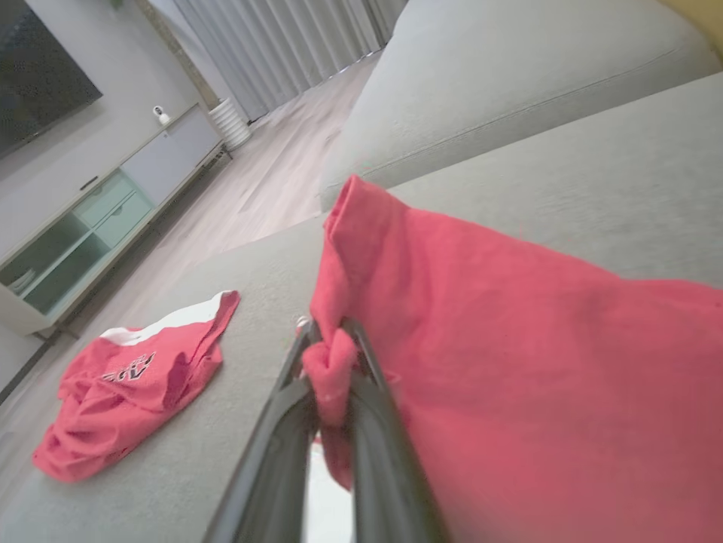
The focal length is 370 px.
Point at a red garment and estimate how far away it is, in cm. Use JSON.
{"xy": [141, 372], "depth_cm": 33.9}
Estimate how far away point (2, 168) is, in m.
2.026
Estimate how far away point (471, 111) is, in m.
0.509
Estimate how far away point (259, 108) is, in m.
3.876
